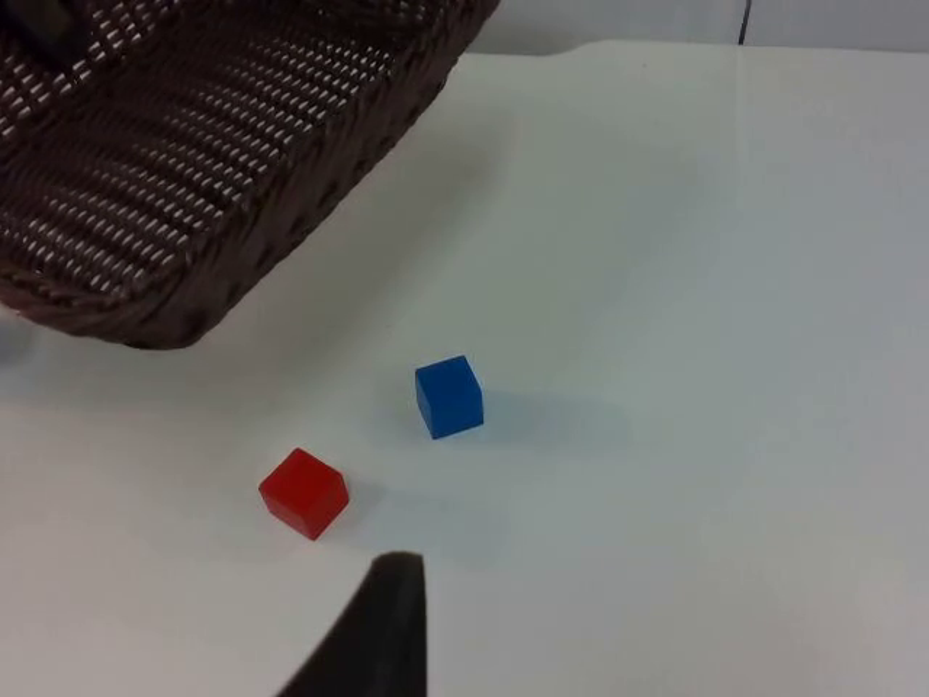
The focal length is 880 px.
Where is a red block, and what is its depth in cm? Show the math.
Position in the image: (302, 492)
Edges: (276, 468), (335, 518)
Size in the image = √((335 − 276)² + (518 − 468)²) = 77 px
True size ≈ 3.9 cm
Distance from the camera = focal length × true size / size in the image = 880 × 3.9 / 77 = 44.6 cm
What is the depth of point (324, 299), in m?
0.552
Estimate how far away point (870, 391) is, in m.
0.489
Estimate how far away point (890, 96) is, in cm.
66.4
